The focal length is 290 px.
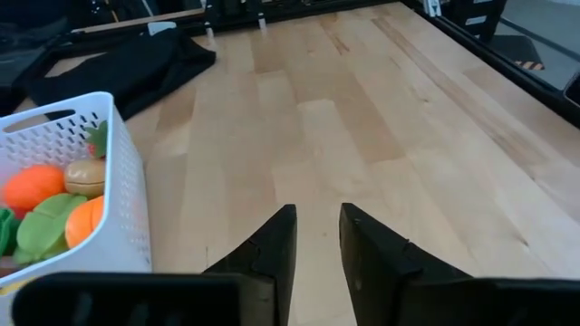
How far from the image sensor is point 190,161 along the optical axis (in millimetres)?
335

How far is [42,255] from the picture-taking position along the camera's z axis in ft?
0.70

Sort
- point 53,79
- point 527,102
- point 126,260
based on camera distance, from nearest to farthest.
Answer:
point 126,260 → point 527,102 → point 53,79

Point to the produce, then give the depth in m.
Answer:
(43, 206), 0.240 m

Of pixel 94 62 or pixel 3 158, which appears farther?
pixel 94 62

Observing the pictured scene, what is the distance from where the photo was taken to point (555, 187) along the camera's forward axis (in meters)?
0.26

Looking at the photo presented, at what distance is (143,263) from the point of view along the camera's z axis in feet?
0.73

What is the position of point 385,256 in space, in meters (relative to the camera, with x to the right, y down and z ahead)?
(0.021, 0.020, 0.066)

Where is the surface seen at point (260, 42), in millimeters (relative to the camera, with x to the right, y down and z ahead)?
(-60, -233, 549)

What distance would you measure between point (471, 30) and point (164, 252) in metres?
0.79

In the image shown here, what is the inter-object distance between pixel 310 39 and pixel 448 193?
385 millimetres

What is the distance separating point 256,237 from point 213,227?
0.678ft

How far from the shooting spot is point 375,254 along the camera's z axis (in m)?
0.07

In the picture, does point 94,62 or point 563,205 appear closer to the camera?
point 563,205

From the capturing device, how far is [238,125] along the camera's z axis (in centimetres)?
37.3

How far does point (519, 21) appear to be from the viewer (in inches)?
96.40

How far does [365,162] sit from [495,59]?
283 mm

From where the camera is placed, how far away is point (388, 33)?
52.0cm
